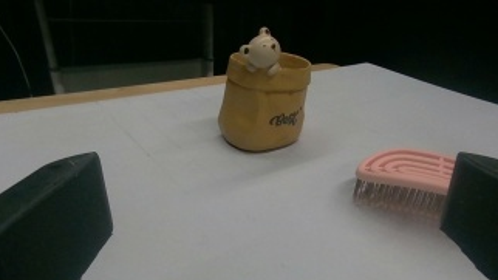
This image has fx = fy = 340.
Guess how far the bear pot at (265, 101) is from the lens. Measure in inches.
11 in from the camera.
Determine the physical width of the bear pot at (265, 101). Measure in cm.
I'd put it at 7 cm.
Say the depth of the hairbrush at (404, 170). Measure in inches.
It's about 10 in away.
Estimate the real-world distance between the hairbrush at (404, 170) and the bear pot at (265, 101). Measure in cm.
Just about 13 cm.
